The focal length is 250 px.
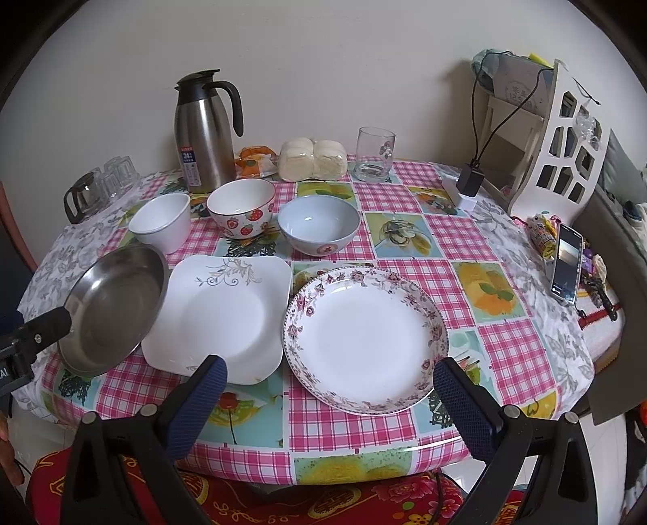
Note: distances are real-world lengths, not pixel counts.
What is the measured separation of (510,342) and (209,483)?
16.23 inches

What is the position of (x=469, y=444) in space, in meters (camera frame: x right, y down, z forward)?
(0.052, 0.059, 0.067)

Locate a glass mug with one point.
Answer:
(374,154)

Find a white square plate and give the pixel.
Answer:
(224,319)

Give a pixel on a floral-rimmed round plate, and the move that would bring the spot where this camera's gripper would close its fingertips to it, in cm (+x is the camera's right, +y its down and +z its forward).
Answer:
(364, 339), offset (4.0, 2.5, 14.3)

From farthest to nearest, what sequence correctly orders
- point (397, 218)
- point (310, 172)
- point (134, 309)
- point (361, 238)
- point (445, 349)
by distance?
point (310, 172)
point (397, 218)
point (361, 238)
point (134, 309)
point (445, 349)

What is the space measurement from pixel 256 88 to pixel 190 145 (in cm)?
26.1

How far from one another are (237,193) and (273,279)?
0.203 meters

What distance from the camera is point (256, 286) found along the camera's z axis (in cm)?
30.7

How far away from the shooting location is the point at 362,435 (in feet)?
0.671

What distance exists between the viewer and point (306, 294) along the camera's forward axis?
0.934 feet

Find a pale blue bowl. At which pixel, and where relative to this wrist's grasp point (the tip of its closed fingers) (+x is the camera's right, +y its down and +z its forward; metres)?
(319, 228), offset (-0.015, -0.122, 0.245)

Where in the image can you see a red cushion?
(282,501)

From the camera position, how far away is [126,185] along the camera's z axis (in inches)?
19.47

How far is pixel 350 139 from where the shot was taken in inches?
24.52

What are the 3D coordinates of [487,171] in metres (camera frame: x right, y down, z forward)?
(0.557, -0.397, 0.676)

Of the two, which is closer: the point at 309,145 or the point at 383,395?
the point at 383,395

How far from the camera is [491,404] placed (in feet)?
0.218

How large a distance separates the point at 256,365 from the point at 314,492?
173mm

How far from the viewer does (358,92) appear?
1.694ft

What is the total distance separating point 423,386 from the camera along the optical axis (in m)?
0.222

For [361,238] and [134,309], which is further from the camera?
[361,238]

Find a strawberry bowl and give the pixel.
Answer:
(242,212)
